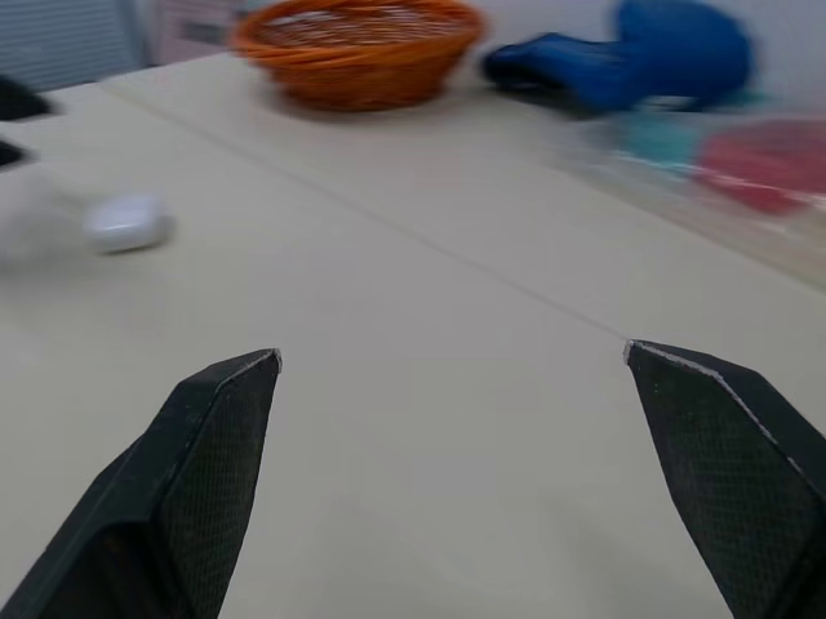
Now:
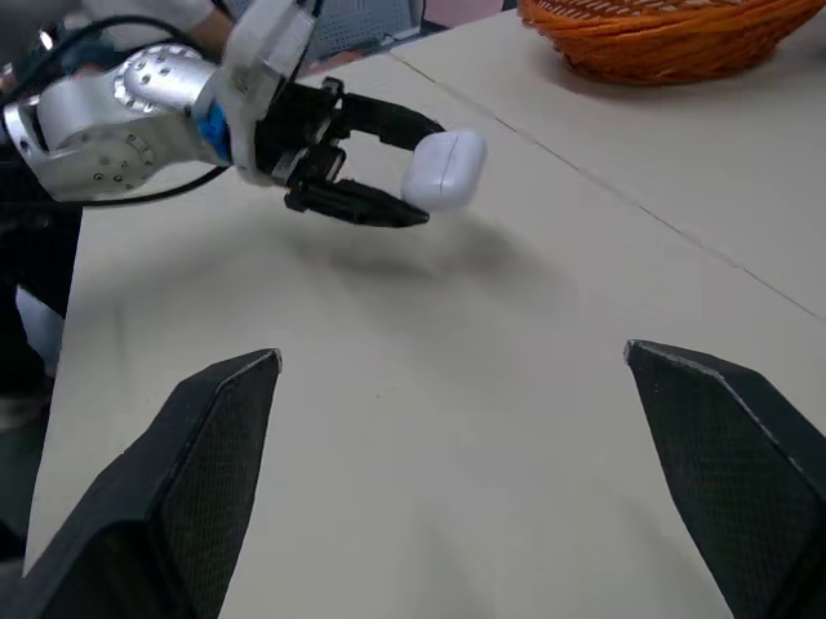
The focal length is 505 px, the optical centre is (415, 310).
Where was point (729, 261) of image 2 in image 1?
[416, 239]
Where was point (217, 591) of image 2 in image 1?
on the gripper
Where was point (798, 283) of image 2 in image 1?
[465, 248]
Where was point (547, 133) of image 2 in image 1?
[265, 151]
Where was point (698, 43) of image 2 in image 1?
[384, 74]
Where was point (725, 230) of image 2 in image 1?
[414, 216]
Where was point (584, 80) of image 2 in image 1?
[300, 108]
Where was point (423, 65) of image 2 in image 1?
[141, 95]
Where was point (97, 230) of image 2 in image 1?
out of view
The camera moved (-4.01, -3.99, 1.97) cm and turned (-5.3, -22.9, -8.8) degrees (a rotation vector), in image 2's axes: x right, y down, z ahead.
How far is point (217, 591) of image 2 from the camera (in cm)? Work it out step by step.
Same point in image 1: it moves with the camera, so can't triangulate
Estimated depth ≈ 7.0 cm
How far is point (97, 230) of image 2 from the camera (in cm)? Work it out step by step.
Same point in image 1: out of view, so can't triangulate
Estimated depth ≈ 42.0 cm
